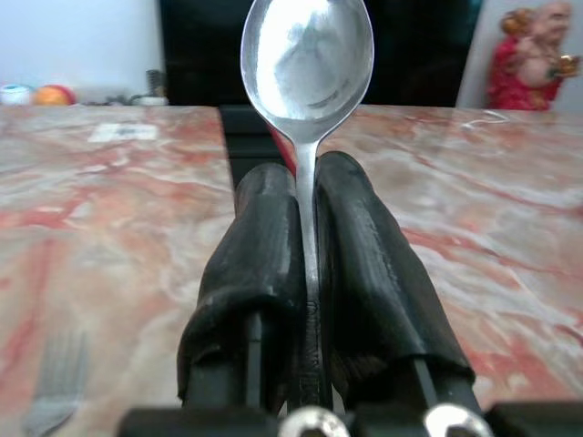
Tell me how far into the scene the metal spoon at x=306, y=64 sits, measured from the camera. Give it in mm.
115 mm.

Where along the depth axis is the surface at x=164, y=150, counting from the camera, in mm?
564 mm.

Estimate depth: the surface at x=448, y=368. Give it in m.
0.067 m.

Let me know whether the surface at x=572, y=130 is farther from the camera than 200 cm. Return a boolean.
False

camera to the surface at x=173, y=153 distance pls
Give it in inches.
22.0 in.

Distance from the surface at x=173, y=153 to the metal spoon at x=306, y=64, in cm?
48.1 cm.

